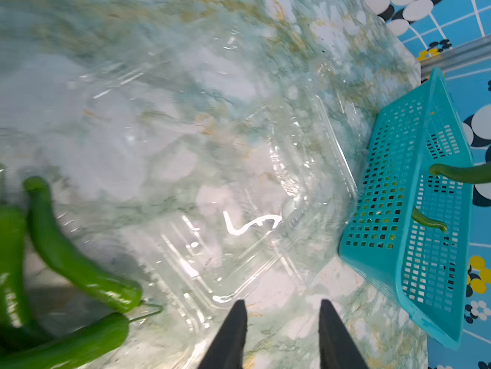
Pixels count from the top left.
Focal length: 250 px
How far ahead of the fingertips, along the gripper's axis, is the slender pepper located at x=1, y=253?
Looks like 0.041 metres.

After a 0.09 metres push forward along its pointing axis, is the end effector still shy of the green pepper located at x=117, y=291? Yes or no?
No.

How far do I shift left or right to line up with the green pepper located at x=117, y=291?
Roughly 0.108 metres to the left for the green pepper located at x=117, y=291.

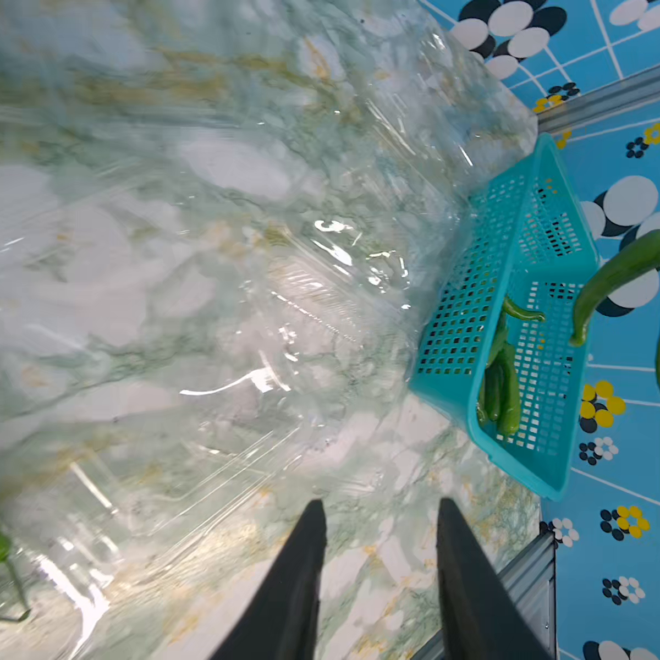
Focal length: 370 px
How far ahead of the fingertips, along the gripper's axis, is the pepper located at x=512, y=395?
Looks like 0.282 metres.

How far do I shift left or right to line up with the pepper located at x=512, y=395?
Roughly 0.163 metres to the right for the pepper located at x=512, y=395.

